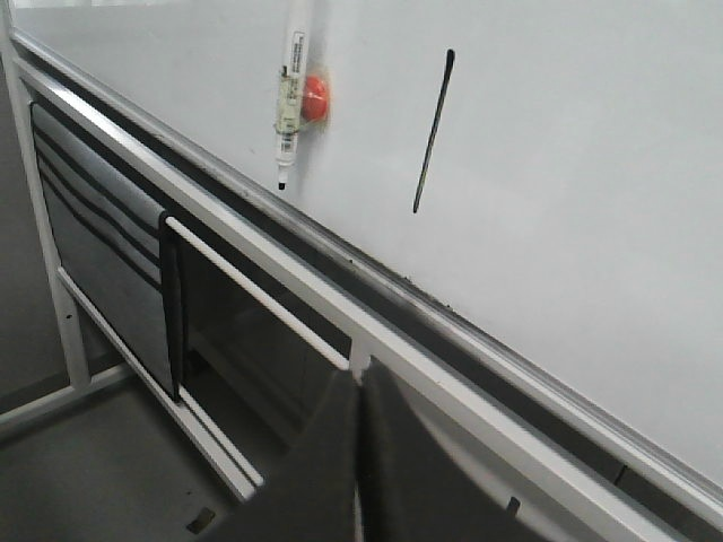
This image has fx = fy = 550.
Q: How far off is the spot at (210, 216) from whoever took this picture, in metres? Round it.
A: Roughly 0.52 m from the viewpoint.
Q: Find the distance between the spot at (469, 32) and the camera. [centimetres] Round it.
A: Roughly 27 cm.
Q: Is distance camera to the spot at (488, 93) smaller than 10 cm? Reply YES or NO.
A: NO
